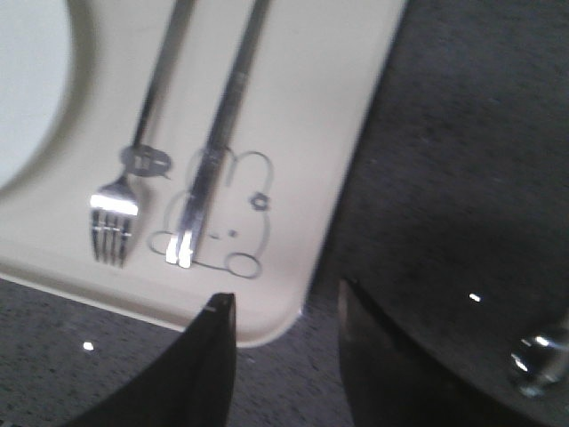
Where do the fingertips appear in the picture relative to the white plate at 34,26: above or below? Below
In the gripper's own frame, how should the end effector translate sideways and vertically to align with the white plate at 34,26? Left: 5.9 in and up: 3.0 in
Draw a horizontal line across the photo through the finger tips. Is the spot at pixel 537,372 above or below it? Below
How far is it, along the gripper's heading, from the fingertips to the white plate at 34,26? Approx. 7.1 in
